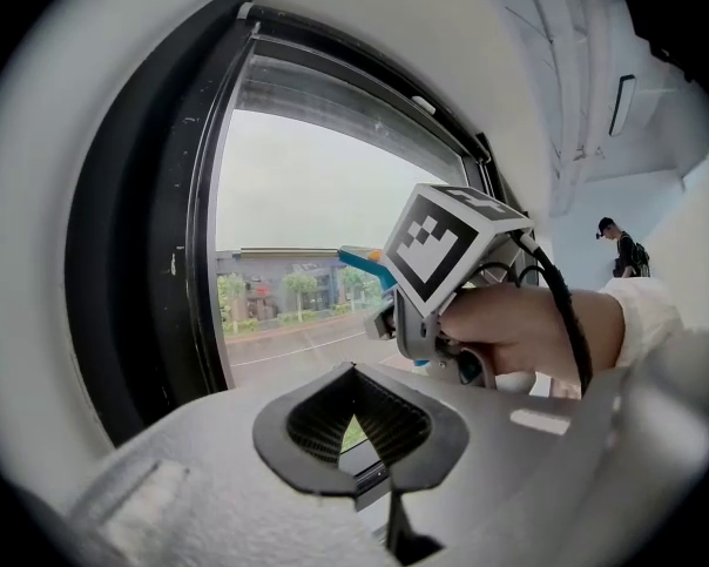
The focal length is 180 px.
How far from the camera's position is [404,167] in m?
0.369

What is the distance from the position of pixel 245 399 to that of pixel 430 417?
75 mm

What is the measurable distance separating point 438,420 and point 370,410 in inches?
1.82

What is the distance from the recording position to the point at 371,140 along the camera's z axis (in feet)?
1.033

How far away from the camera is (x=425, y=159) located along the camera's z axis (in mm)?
419

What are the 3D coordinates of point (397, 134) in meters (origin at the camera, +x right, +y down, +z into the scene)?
(0.109, -0.375, 0.358)

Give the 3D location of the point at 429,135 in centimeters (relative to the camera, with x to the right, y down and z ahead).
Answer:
(23.7, -46.6, 43.5)

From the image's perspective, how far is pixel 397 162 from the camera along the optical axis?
357 millimetres

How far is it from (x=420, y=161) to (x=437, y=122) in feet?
0.374

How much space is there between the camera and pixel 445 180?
475mm

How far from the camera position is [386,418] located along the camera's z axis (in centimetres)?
7.5

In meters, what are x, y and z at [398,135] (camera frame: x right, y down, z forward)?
(0.113, -0.373, 0.361)

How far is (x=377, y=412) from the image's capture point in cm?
8.1

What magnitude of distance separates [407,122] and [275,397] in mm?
621

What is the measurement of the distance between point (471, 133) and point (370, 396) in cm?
70.2

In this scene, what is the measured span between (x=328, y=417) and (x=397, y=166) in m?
0.452

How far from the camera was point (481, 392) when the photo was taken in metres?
0.062

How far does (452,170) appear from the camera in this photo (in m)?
0.508
